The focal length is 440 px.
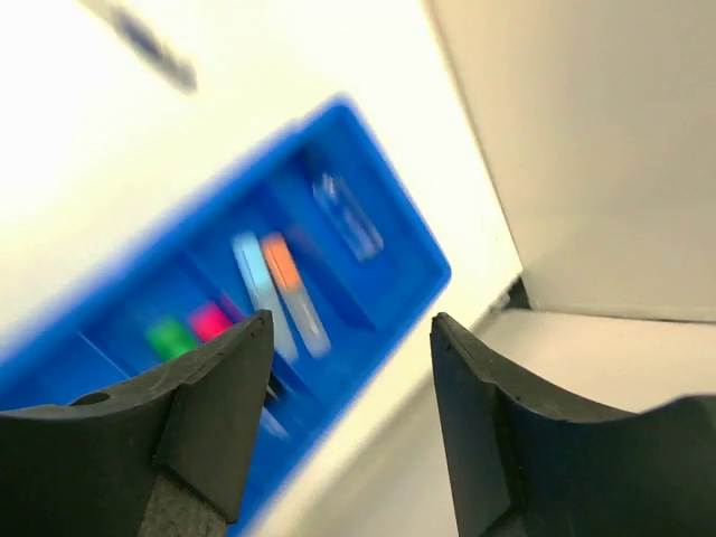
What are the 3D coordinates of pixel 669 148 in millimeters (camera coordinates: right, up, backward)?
(289, 112, -416)

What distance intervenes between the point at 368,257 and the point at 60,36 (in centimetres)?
30.7

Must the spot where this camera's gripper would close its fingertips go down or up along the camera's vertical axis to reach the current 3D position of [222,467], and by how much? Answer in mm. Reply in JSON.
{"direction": "down", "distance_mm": 27}

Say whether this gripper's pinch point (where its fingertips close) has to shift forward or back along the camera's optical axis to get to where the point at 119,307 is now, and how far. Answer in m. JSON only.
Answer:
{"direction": "forward", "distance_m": 0.187}

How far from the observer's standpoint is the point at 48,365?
310 mm

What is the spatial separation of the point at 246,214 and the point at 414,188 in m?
0.21

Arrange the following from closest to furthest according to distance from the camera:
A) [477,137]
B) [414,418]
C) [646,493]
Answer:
[646,493] → [414,418] → [477,137]

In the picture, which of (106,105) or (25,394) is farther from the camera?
(106,105)

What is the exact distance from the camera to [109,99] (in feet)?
1.10

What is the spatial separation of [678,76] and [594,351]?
12.24 inches

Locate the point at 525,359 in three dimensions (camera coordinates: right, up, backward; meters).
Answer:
(0.209, -0.126, -0.582)

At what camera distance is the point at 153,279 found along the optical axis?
1.149ft

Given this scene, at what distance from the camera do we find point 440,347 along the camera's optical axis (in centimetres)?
12.9

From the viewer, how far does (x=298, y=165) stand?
0.42 meters

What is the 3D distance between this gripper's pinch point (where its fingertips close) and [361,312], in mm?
258

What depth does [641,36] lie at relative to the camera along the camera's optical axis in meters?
0.38

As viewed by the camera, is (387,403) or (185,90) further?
(387,403)

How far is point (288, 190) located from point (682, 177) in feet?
1.25

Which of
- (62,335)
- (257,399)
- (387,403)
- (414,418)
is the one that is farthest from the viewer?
(414,418)

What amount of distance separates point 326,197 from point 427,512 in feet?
1.10

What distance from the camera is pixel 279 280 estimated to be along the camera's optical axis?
0.40 meters

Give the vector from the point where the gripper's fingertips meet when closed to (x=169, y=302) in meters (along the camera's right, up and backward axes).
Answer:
(-0.156, -0.011, -0.208)

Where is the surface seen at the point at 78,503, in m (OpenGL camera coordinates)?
(-0.037, -0.031, -0.056)

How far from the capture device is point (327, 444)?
0.45 metres

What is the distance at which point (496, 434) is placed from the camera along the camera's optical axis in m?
0.07

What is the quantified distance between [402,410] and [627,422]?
491mm

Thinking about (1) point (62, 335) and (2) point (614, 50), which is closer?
(1) point (62, 335)
